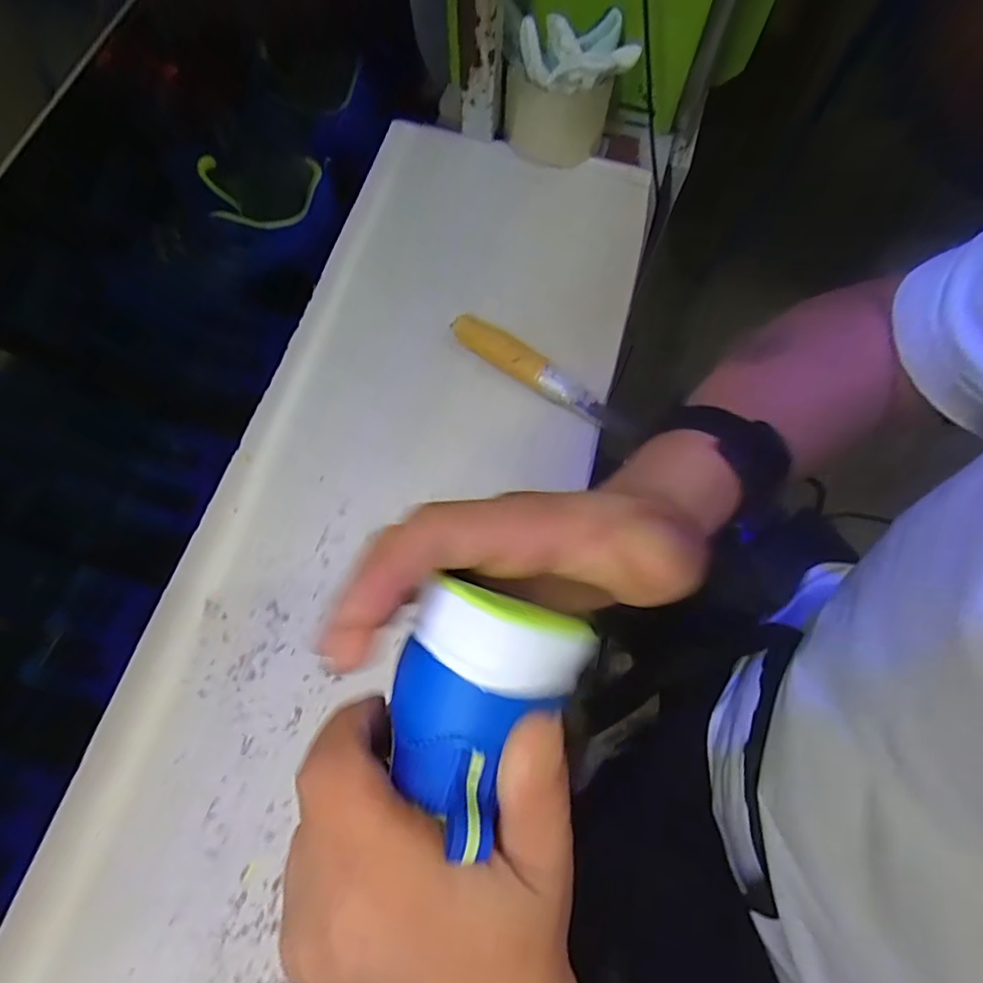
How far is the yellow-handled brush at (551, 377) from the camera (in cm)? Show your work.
Edges: (453, 321), (636, 435)
True size across the view ~ 16.8 cm
Size in pixels = sqrt((636 - 453)**2 + (435 - 321)**2) = 216 px
Focal length ~ 560 px
Depth = focal length * true size / size in pixels = 560 * 16.8 / 216 = 43.6 cm
